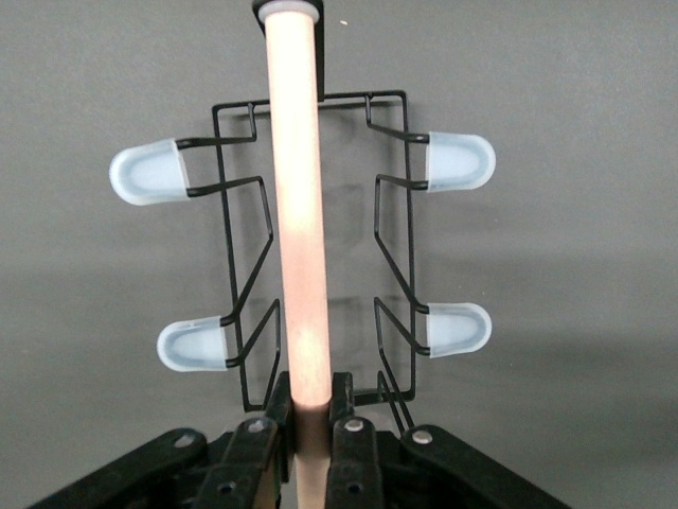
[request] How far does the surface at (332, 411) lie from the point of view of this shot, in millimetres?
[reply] 131
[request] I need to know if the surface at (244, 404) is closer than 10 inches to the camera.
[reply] no
